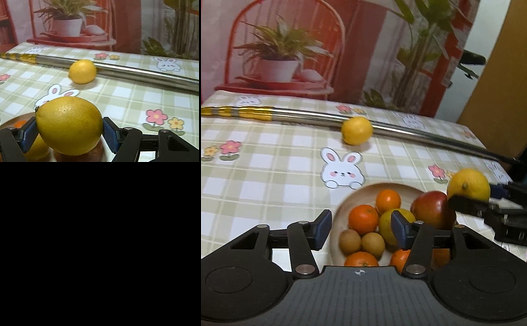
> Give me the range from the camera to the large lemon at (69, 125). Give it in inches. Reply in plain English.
The z-distance from the camera to the large lemon at (69, 125) is 5 in.
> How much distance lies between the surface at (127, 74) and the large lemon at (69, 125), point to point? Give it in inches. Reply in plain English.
The Euclidean distance from the surface at (127, 74) to the large lemon at (69, 125) measures 11 in.
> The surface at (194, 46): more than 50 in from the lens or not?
no
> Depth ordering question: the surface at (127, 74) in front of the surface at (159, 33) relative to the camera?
yes
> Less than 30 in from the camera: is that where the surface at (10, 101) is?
yes
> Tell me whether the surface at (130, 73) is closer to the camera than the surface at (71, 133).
no
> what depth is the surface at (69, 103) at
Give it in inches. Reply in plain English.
The picture puts the surface at (69, 103) at a depth of 5 in.
